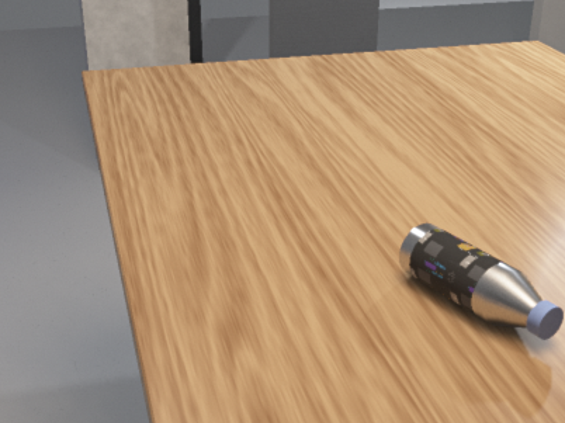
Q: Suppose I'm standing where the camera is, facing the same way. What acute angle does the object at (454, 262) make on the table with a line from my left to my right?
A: 56 degrees
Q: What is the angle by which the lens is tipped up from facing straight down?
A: 65 degrees
